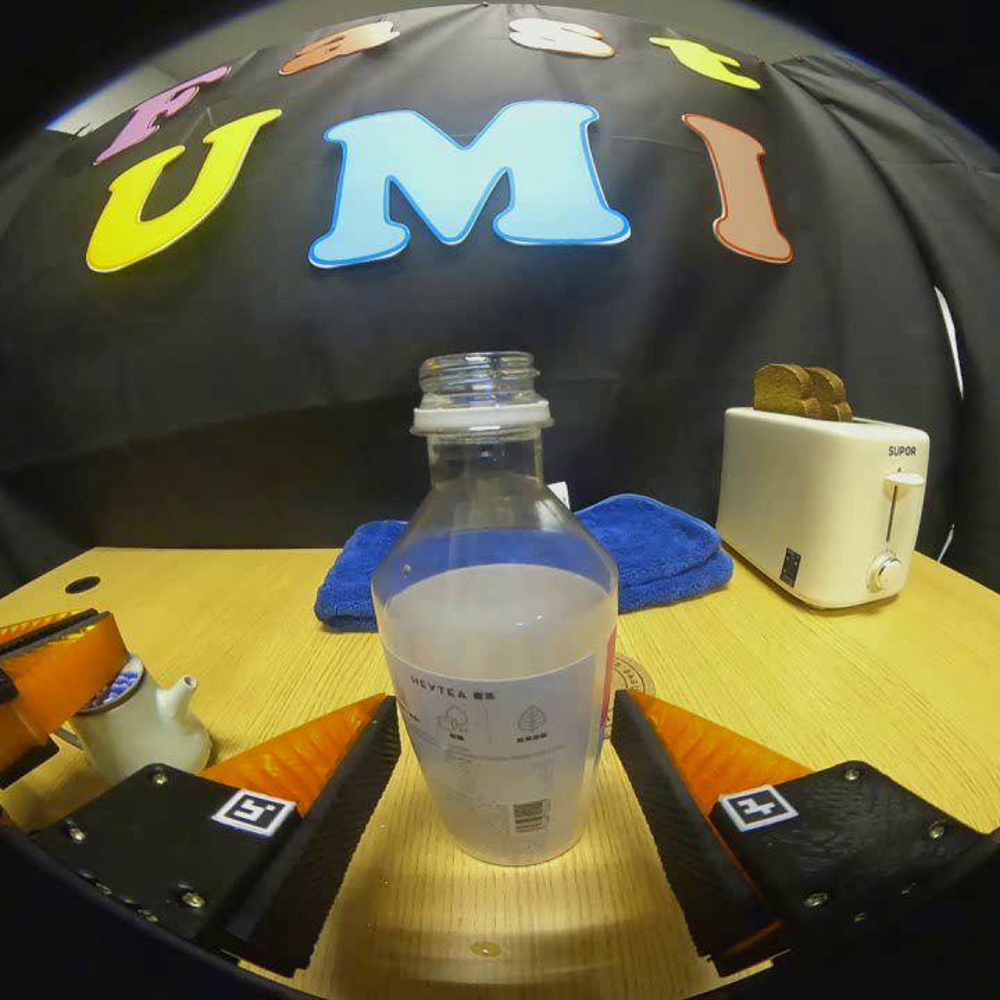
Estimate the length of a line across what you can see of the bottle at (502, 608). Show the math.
Physical span ≈ 5.4 cm
Edges: (375, 608), (617, 608)
Span in pixels = 617 − 375 = 242 px
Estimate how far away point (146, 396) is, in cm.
39.2
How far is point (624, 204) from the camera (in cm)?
38.0
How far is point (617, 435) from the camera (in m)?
0.462
